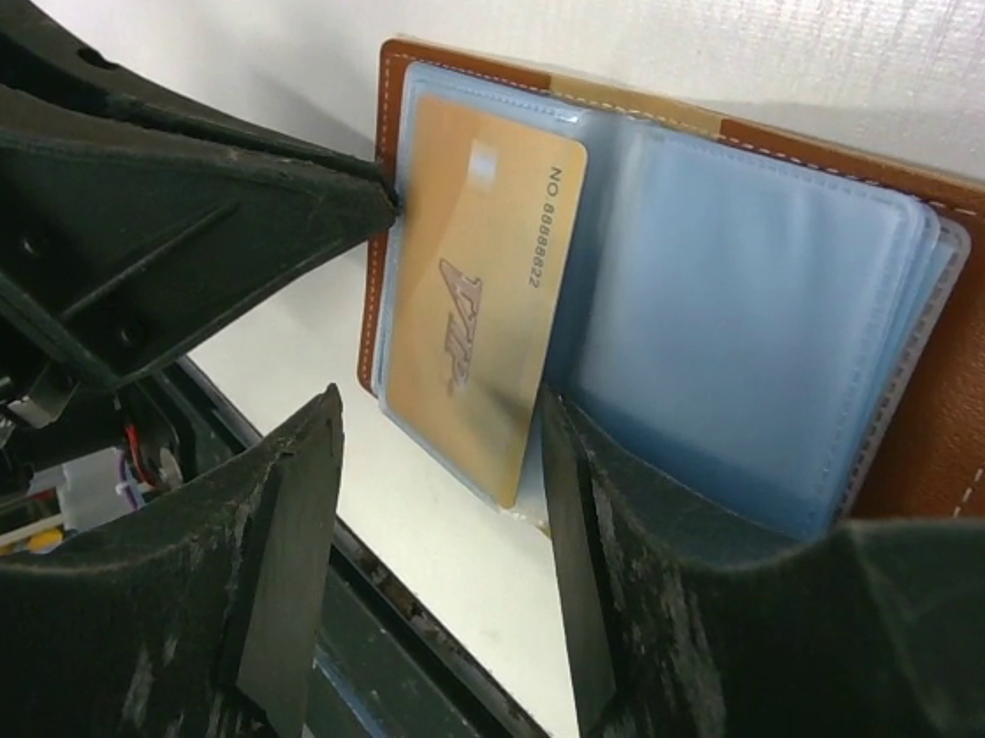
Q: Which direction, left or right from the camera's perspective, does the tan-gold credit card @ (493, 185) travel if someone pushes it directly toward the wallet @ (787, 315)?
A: right
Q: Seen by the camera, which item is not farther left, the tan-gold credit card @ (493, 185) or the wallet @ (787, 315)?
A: the wallet
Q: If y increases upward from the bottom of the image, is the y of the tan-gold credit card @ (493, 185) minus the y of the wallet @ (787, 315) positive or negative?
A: positive
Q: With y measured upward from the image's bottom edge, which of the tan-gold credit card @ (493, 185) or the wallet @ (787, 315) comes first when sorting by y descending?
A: the tan-gold credit card
